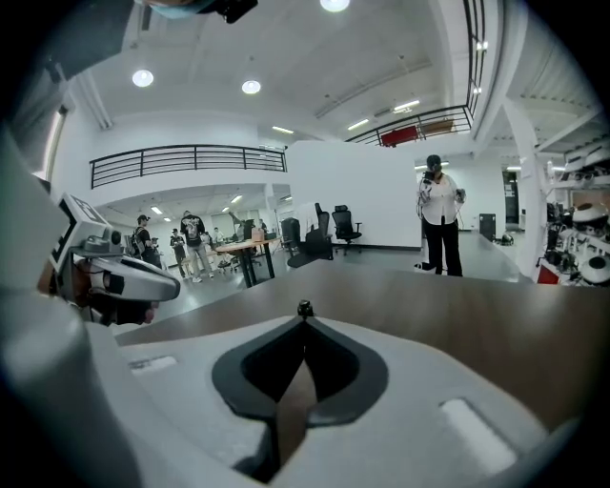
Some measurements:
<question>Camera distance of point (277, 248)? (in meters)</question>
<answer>4.92 m</answer>
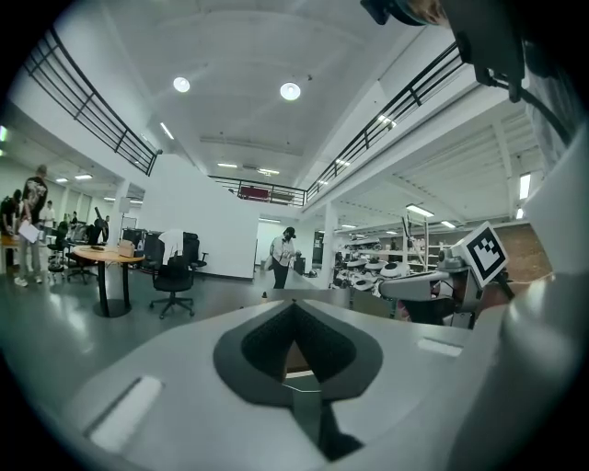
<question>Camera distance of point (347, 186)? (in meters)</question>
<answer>2.66 m</answer>
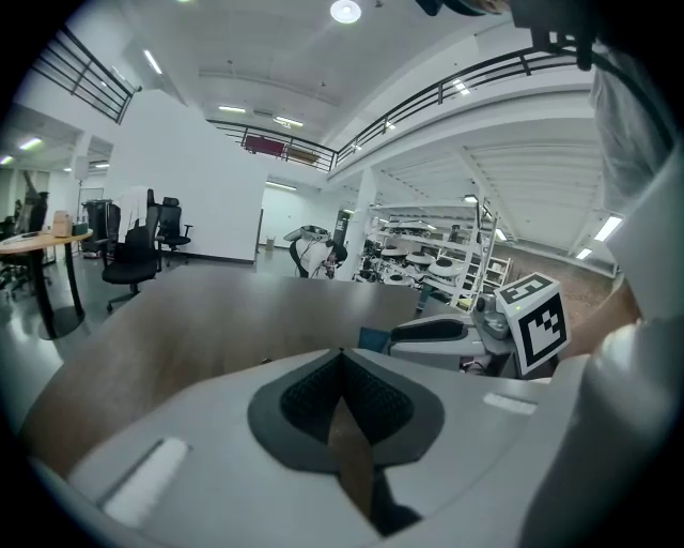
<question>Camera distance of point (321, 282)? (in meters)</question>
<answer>0.68 m</answer>
